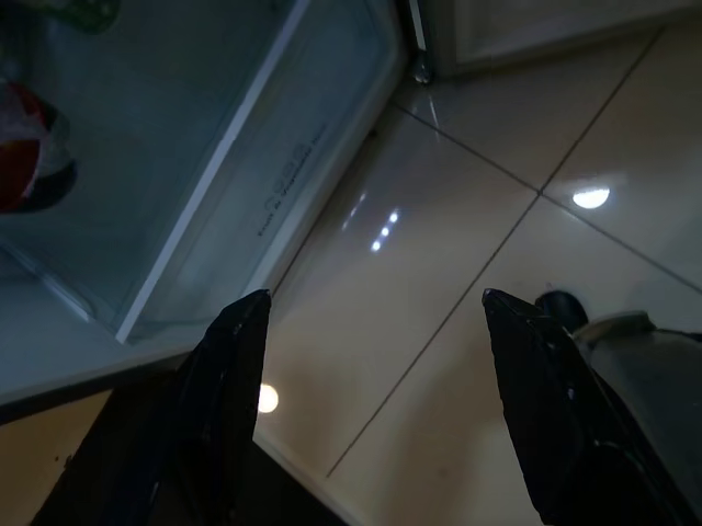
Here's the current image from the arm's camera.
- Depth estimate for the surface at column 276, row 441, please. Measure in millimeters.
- I'd say 663mm.
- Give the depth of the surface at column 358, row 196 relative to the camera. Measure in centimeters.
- 63.6cm.
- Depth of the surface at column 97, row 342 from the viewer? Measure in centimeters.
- Estimated at 40.6cm.
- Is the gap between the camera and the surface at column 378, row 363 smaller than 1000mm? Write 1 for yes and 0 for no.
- 1
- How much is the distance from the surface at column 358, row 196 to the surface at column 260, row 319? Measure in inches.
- roughly 21.5in
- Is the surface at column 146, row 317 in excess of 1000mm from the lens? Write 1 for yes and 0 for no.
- 0
